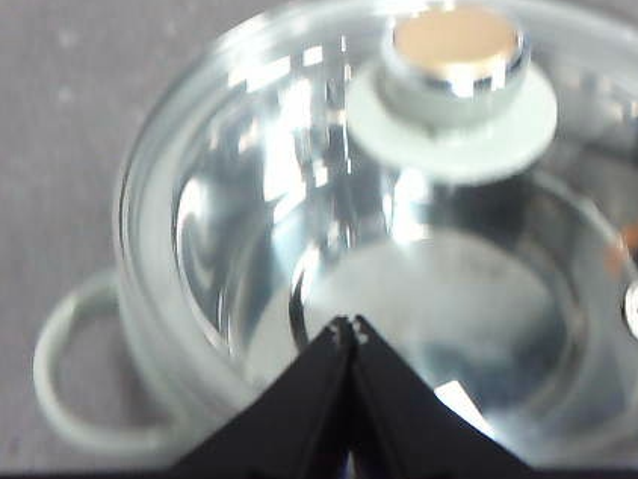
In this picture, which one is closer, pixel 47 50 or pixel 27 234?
pixel 27 234

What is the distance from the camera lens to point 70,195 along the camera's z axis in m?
0.451

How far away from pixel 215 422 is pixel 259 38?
0.173m

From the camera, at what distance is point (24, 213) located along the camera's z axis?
17.50 inches

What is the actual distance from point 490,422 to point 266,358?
0.103m

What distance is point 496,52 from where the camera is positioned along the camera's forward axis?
0.205m

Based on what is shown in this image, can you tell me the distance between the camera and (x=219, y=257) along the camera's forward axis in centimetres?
28.5

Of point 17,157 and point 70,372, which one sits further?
point 17,157

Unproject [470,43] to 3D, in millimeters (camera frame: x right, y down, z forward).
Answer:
(47, -61, 209)

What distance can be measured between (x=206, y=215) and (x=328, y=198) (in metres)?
0.075

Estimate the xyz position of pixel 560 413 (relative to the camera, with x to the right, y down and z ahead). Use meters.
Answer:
(0.104, 0.075, 0.298)

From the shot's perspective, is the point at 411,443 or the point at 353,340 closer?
the point at 411,443

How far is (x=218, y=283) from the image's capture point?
10.96 inches

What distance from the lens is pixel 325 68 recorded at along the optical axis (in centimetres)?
31.6

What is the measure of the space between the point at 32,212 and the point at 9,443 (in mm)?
153

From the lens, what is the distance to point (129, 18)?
1.874 feet

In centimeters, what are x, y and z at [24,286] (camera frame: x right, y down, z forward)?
(-17.0, 2.7, 40.9)

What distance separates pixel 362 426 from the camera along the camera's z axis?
4.19 inches

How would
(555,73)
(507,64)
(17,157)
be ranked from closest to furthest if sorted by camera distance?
(507,64) → (555,73) → (17,157)

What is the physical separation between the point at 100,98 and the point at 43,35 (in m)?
0.108

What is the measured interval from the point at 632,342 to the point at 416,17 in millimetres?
157

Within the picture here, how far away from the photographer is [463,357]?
32.4 cm

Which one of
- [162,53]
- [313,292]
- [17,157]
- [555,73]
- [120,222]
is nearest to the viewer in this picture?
[120,222]
